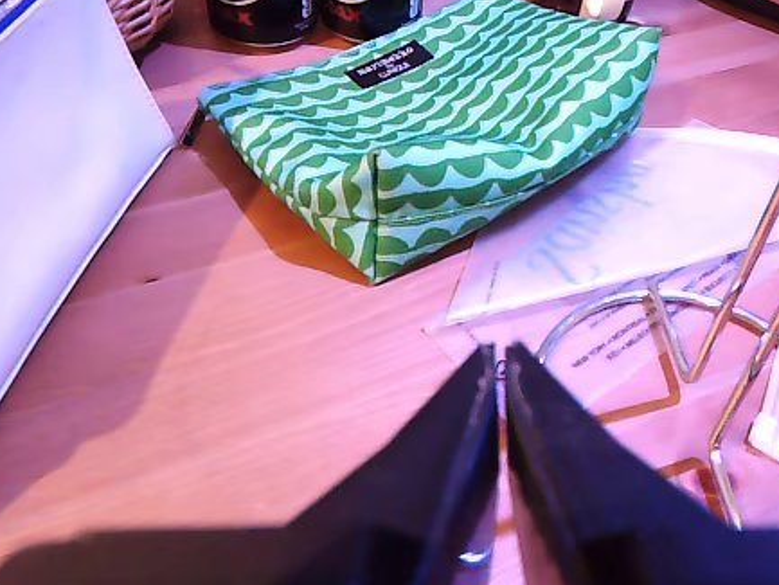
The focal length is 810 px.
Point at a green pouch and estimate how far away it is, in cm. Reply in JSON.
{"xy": [391, 159], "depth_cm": 34.0}
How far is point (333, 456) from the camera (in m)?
0.305
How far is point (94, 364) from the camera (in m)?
0.323
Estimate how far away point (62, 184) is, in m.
0.334
